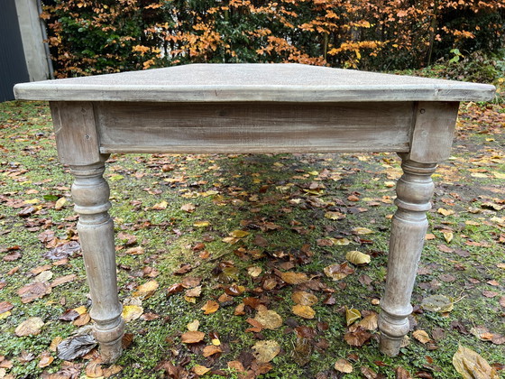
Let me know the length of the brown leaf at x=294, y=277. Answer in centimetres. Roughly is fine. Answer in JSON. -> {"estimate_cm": 8}
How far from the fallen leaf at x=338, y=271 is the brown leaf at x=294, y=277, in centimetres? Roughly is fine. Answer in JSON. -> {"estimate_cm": 14}
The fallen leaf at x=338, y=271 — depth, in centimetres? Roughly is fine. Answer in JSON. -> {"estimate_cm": 138}
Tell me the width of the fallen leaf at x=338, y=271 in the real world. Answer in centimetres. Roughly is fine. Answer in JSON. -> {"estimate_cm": 5}
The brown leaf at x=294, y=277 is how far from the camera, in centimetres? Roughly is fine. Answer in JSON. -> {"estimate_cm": 136}
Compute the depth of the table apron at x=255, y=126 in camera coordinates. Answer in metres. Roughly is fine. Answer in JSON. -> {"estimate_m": 0.91}
